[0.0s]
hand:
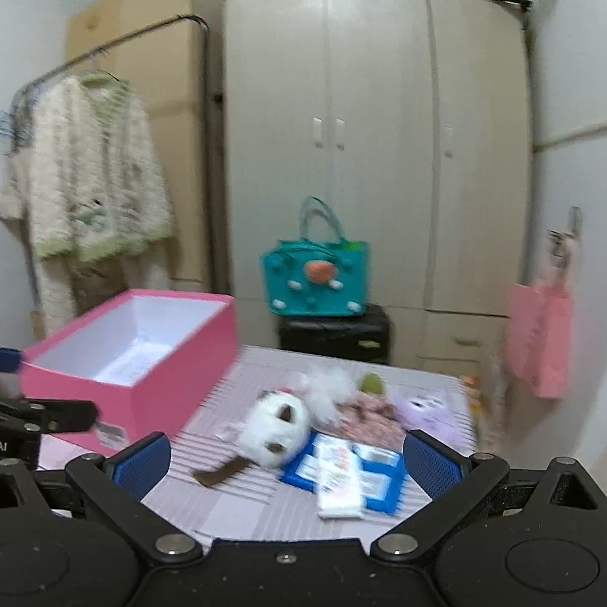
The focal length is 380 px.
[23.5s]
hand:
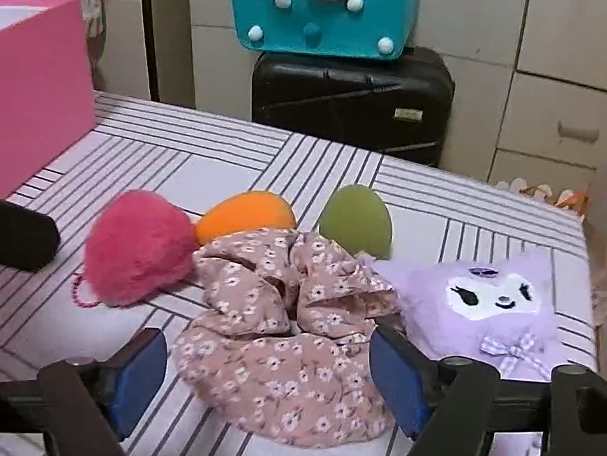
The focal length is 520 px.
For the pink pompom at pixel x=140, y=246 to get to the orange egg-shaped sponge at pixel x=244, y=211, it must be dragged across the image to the right.
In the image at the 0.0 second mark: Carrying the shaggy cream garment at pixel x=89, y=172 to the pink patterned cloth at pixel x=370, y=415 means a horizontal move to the right in the frame.
